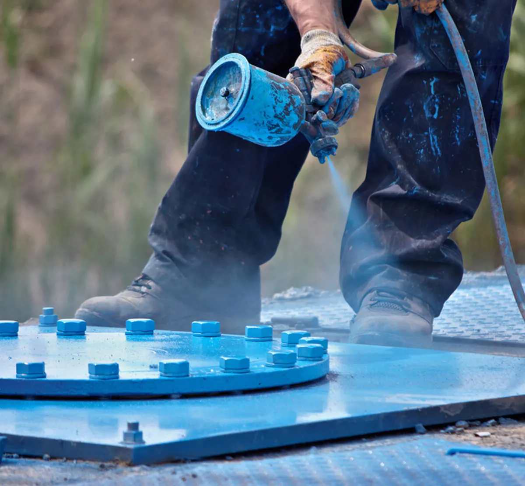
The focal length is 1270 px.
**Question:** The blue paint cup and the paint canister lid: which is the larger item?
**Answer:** The blue paint cup.

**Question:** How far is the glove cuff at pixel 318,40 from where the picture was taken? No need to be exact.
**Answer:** 1.9 metres.

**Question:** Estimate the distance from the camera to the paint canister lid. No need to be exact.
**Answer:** 1.8 metres.

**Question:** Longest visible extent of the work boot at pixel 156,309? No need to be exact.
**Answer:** 0.3 metres.

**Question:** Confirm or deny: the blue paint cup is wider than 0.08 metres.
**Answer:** Yes.

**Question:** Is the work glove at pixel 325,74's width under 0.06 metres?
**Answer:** No.

